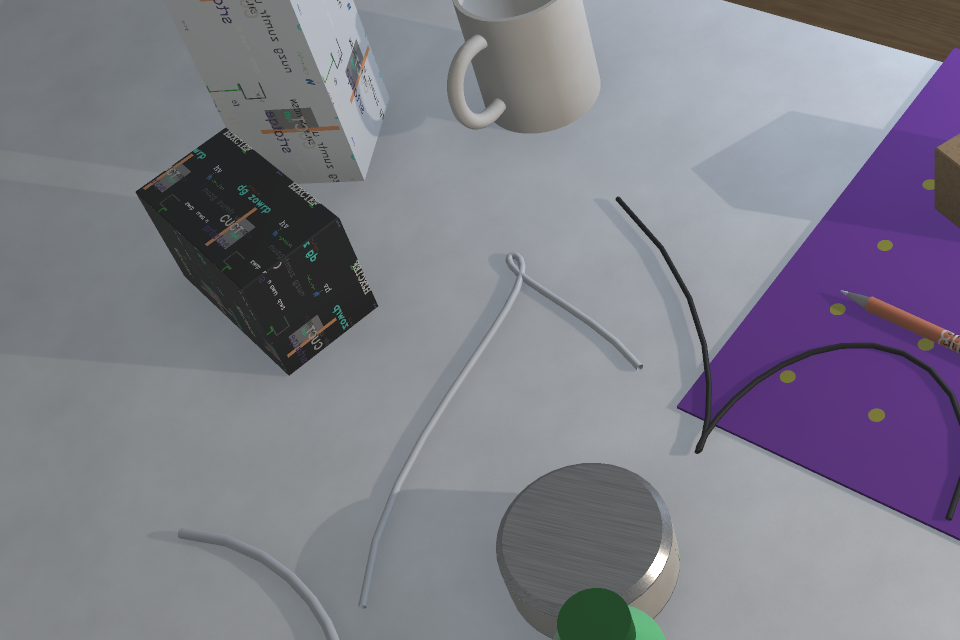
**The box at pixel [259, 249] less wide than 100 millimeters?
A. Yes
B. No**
B. No

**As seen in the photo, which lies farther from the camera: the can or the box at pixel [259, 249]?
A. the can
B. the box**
B. the box

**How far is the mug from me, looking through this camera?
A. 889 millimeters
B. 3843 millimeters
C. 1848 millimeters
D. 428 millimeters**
A. 889 millimeters

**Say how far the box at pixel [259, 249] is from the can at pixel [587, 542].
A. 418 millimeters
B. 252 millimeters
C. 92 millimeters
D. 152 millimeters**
B. 252 millimeters

